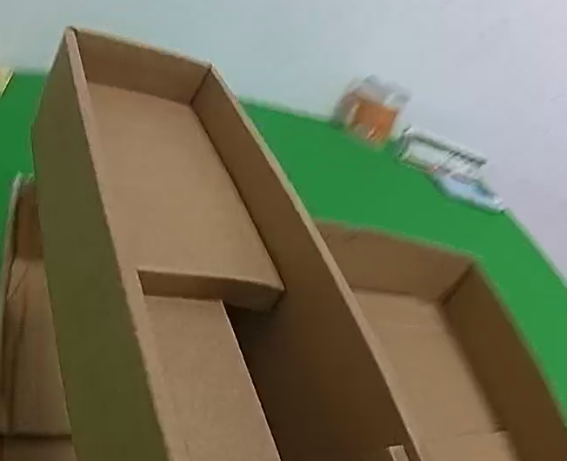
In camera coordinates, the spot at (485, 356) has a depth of 48.3 centimetres.
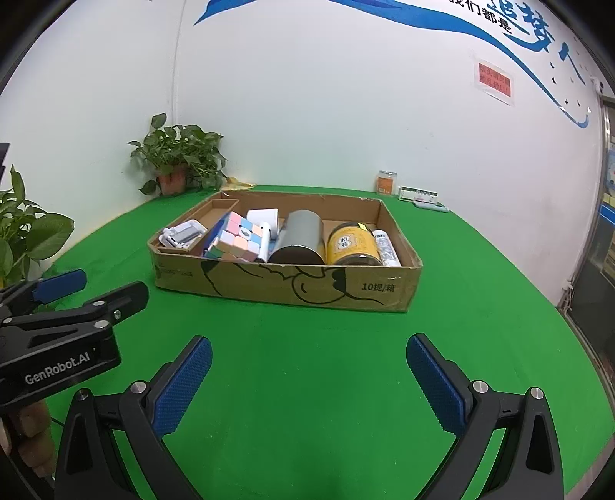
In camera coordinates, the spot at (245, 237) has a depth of 31.3 centimetres.
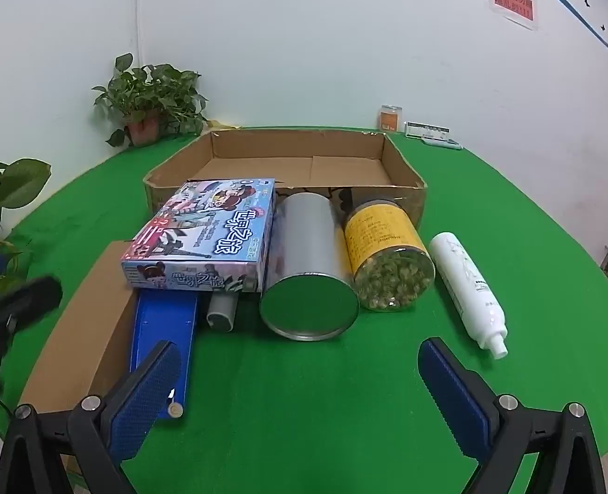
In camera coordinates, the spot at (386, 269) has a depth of 28.3 centimetres.
